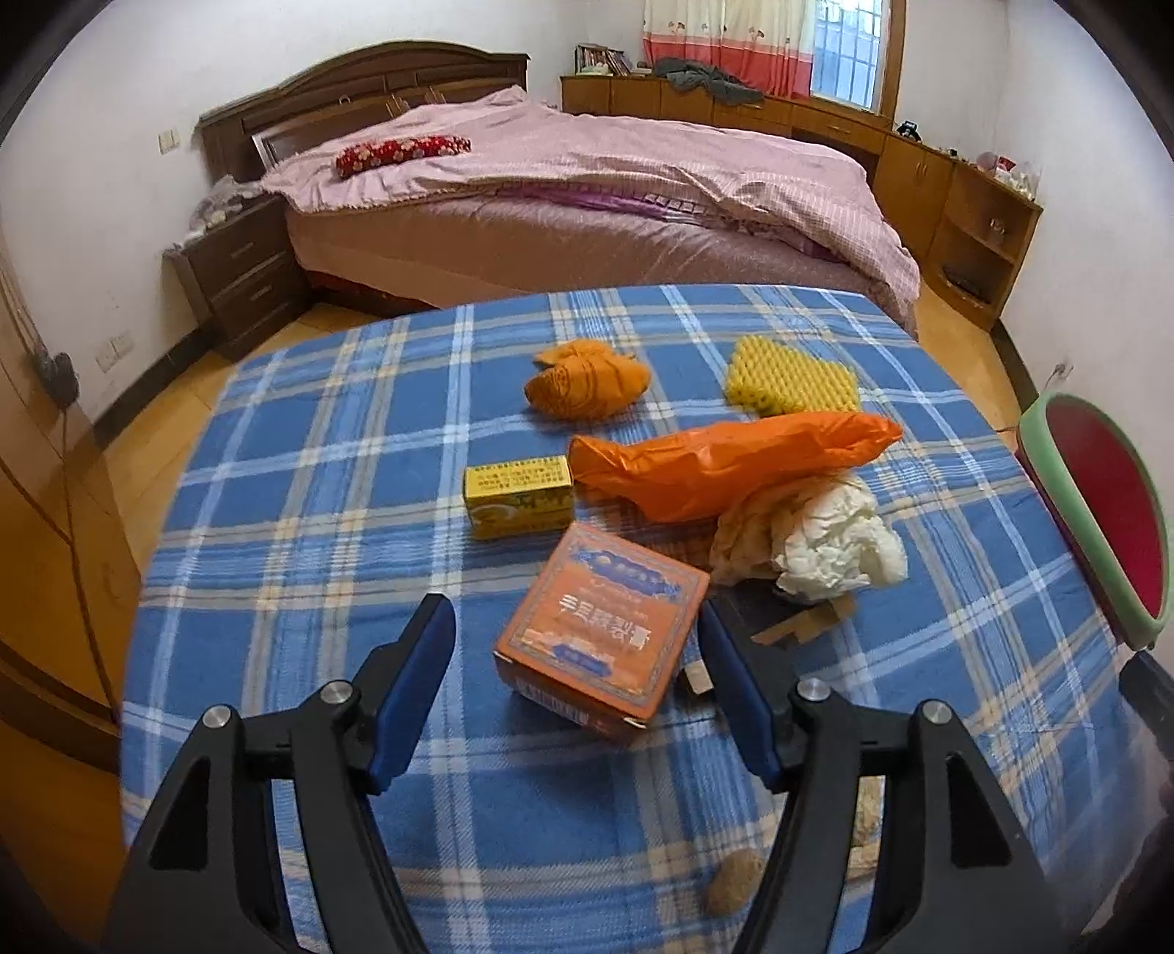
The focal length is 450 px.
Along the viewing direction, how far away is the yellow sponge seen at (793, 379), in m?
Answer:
Approx. 0.228 m
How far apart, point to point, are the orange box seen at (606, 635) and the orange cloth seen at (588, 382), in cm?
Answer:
Approx. 13.3 cm
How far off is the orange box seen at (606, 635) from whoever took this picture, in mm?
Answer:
Approx. 110 mm
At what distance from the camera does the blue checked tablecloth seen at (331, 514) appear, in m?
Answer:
Approx. 0.189 m
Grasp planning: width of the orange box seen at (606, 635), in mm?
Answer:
Approx. 43 mm
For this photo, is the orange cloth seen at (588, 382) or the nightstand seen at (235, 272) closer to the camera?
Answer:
The orange cloth
